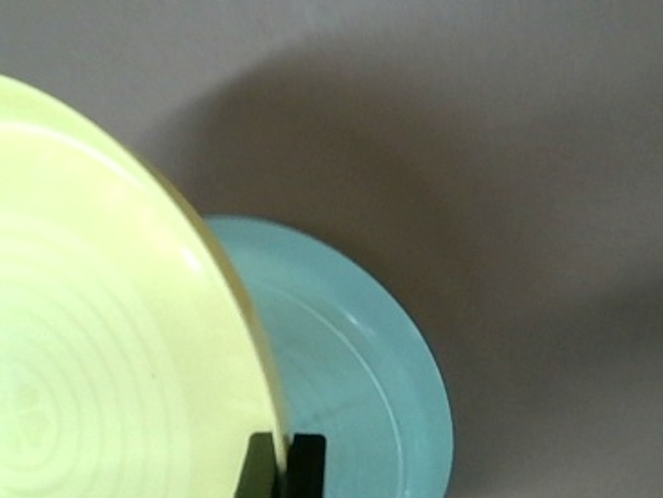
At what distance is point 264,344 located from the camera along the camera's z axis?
0.16 metres

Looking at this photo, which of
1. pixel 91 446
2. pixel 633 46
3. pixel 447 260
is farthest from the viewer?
pixel 447 260

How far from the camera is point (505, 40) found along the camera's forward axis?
0.766 ft

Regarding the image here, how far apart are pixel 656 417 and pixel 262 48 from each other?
0.20 meters

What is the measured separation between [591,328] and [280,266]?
0.382ft

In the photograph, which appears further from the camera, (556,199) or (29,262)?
(556,199)

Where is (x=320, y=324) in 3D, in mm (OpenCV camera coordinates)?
(-4, 28, 269)

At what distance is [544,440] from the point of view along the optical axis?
0.27 m

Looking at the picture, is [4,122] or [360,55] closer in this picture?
[4,122]

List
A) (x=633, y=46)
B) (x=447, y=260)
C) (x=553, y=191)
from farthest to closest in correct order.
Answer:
(x=447, y=260) → (x=553, y=191) → (x=633, y=46)

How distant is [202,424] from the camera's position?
17.6cm

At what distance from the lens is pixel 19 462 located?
0.20 metres

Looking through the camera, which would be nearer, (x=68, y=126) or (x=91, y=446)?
(x=68, y=126)

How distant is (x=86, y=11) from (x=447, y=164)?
0.532 ft

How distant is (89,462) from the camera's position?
192mm

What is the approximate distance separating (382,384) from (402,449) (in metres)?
0.03

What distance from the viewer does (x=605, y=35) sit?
0.729ft

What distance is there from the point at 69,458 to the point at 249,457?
0.242 feet

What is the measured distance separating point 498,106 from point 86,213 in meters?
0.14

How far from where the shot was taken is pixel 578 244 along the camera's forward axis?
0.24 m

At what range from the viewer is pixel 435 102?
248mm

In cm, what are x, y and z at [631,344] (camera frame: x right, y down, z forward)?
(10.6, 3.4, 24.7)

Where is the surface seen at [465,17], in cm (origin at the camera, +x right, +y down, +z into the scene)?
(4.6, -7.9, 23.6)
